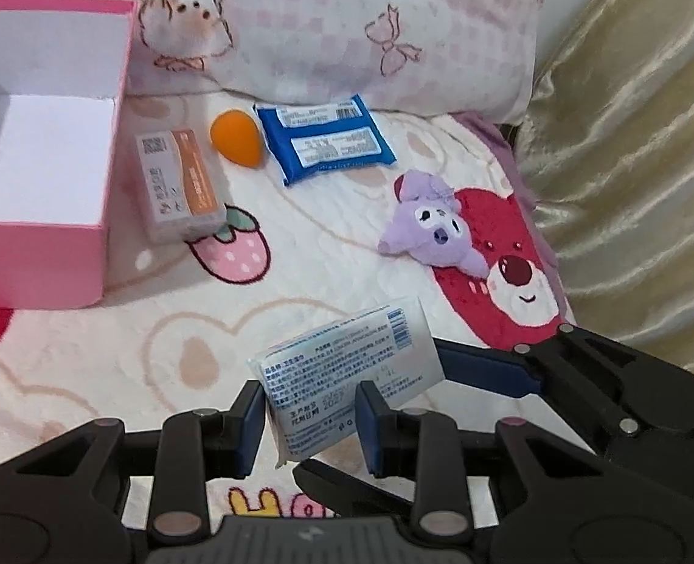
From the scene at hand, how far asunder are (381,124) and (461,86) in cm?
11.4

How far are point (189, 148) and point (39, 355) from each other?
191 mm

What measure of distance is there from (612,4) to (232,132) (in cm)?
80.3

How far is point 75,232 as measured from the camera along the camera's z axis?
187 mm

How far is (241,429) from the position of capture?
109 mm

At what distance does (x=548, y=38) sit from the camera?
77.0 centimetres

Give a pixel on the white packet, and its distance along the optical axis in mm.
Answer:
(339, 379), 163 mm

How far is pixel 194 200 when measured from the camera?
0.315m

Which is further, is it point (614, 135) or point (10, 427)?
point (614, 135)

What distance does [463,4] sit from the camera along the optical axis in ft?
1.416

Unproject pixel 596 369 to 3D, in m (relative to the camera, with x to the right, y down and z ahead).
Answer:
(0.106, 0.036, 0.168)

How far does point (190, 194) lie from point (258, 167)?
0.090m

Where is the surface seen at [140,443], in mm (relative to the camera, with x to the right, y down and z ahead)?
(-46, 37, 90)

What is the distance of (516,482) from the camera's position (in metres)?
0.074

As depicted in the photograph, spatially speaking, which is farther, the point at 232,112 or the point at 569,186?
the point at 569,186

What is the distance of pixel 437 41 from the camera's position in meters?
0.442

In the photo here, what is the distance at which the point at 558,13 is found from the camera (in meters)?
0.716

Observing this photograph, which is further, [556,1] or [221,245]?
[556,1]
